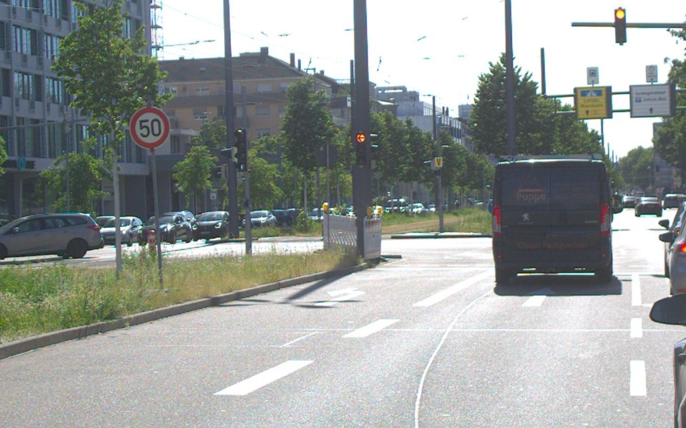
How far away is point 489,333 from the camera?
67.4 ft

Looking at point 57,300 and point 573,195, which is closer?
point 57,300

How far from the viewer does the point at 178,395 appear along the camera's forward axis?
14.2 m

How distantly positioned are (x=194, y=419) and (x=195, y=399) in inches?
51.9

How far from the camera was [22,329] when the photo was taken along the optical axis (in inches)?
788

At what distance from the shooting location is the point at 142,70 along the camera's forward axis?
32.8m

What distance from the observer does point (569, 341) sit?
19481mm

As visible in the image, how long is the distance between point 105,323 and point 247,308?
15.8 ft

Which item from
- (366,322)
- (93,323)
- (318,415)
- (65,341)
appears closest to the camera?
(318,415)

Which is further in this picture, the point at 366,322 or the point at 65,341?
the point at 366,322

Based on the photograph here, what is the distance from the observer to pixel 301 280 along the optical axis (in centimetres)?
3148

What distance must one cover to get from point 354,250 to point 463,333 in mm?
20623

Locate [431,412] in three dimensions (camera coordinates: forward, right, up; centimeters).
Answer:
(1316, 64, -142)

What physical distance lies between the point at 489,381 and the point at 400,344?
407 cm

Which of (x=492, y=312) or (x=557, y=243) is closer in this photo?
(x=492, y=312)

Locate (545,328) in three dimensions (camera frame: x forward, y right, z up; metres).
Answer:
(21.11, 2.34, -1.31)

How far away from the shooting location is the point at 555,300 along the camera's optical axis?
2689cm

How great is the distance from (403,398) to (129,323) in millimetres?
7936

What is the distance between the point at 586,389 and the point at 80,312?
8128mm

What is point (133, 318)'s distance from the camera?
2168 cm

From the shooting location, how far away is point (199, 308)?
80.2 ft

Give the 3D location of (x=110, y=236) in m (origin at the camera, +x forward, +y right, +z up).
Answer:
(58.54, -7.50, -0.71)

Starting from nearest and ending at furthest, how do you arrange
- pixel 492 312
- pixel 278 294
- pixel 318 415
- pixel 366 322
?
1. pixel 318 415
2. pixel 366 322
3. pixel 492 312
4. pixel 278 294
